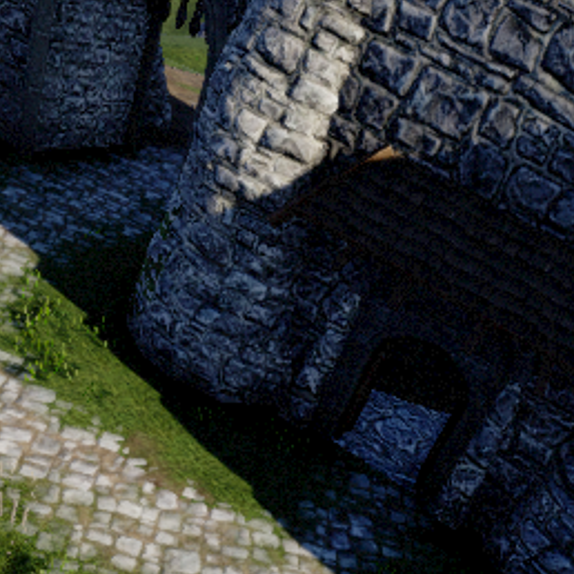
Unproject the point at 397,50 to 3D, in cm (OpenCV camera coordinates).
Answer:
(170, -344, 1109)

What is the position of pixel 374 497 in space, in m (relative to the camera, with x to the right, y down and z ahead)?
(1.58, 3.76, 12.14)

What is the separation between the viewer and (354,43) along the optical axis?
11.4 meters

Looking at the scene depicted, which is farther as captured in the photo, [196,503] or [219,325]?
[219,325]

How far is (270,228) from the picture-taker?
40.7 feet

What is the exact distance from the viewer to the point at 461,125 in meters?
10.8

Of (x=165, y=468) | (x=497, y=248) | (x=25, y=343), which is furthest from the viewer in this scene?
(x=25, y=343)

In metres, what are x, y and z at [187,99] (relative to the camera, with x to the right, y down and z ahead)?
(-3.81, -7.34, 30.70)

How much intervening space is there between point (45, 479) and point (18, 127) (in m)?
12.1

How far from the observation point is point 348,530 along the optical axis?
11.1m

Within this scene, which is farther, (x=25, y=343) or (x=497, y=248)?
(x=25, y=343)

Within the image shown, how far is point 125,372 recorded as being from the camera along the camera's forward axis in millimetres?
13095

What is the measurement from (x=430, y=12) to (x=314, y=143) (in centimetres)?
260

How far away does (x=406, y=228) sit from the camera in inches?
430

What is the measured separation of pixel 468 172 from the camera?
35.7ft

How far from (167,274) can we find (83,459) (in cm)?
385

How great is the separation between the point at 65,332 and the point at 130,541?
506 centimetres

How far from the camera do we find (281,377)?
13326mm

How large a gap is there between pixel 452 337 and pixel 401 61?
4.31m

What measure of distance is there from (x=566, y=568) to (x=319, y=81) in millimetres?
8489

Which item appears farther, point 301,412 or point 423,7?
point 301,412

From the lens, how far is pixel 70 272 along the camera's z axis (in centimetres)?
1555

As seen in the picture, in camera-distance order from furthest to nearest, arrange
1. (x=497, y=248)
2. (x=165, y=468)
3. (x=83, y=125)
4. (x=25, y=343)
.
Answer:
1. (x=83, y=125)
2. (x=25, y=343)
3. (x=165, y=468)
4. (x=497, y=248)
